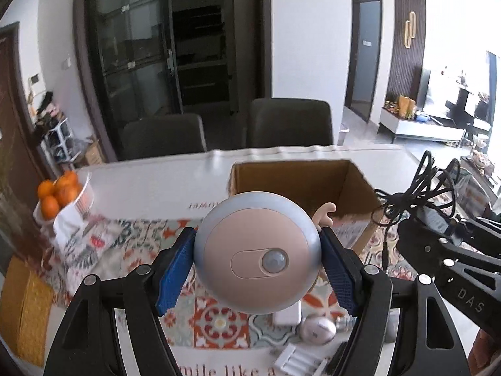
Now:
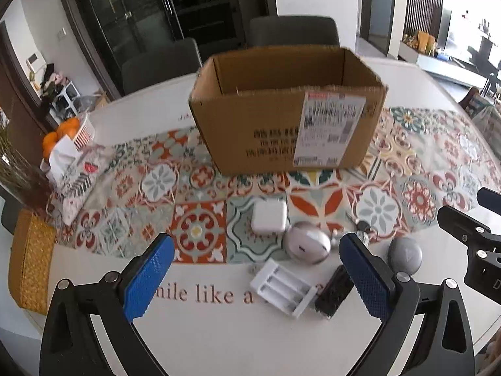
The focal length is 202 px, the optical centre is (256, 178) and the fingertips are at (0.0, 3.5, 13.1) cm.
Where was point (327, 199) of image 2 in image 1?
[330, 293]
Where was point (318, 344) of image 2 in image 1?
out of view
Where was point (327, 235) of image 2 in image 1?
[332, 322]
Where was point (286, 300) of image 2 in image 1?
[303, 372]
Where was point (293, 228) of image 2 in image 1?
[307, 319]
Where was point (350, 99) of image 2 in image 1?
[358, 223]
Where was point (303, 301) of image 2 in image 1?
[317, 370]
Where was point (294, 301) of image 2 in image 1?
[309, 372]
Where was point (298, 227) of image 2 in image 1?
[310, 319]
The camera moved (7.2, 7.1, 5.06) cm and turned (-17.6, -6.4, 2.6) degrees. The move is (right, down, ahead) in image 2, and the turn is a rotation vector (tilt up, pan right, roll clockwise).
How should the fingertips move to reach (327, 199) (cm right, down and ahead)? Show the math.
Same point in image 1: (330, 293)
Lens distortion: too large to triangulate
Depth ≈ 28.5 cm
Right of the camera ≈ 10.5 cm
Down from the camera ≈ 3.1 cm
From the fingertips = (right, down, depth) - fingertips = (10.5, 3.1, 28.5) - (0.0, 3.5, 13.1) = (10.5, -0.4, 15.4) cm
Between the fingers? no
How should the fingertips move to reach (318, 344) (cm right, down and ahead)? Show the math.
Same point in image 1: out of view, so can't triangulate
Depth ≈ 17.5 cm
Right of the camera ≈ 7.5 cm
Down from the camera ≈ 20.4 cm
From the fingertips = (right, down, depth) - fingertips = (7.5, 20.4, 17.5) - (0.0, 3.5, 13.1) = (7.5, 16.9, 4.4) cm
Between the fingers? no
